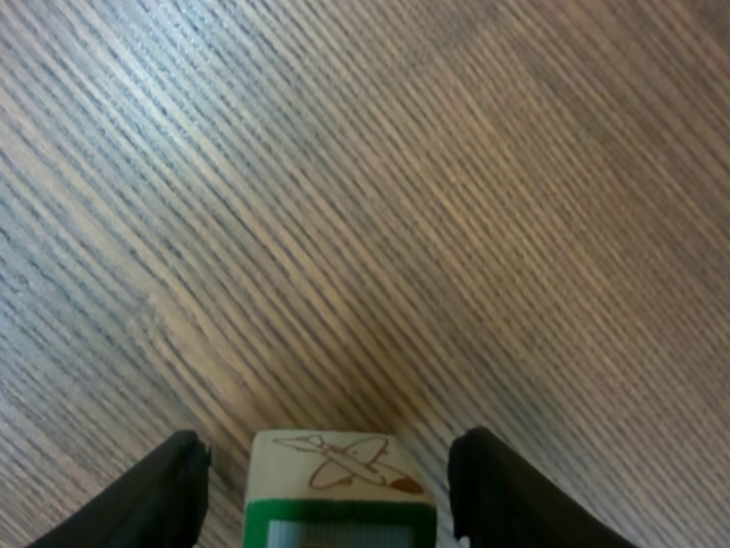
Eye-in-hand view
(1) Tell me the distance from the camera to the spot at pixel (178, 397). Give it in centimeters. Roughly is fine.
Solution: 10
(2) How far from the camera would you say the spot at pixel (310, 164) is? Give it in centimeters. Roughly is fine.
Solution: 11
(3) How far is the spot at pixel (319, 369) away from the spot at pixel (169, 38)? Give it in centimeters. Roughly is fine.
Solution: 7
